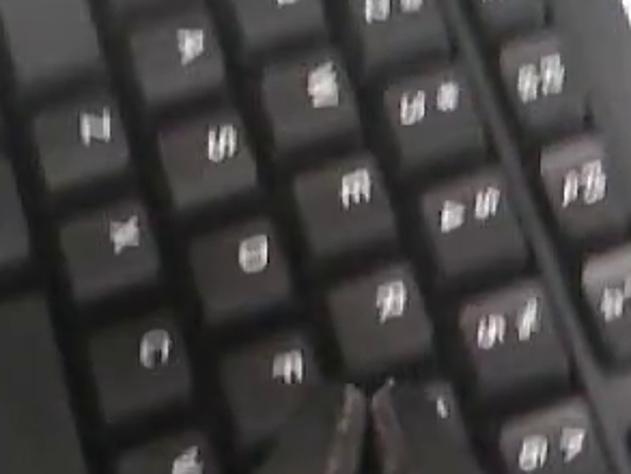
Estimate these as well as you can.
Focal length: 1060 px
Q: In this picture, how far from the camera is the blurred letter keys seen at (253,259)?
(A) 11.3 cm
(B) 17.2 cm
(C) 26.3 cm
(D) 40.0 cm
A: B
Q: how far away is point (614,54) from the camera in this shot
(A) 2.5 cm
(B) 4.8 cm
(C) 18.0 cm
(D) 9.3 cm
A: C
Q: Could you check if point (375,229) is closer to the camera than 40 cm?
(A) Yes
(B) No
A: A
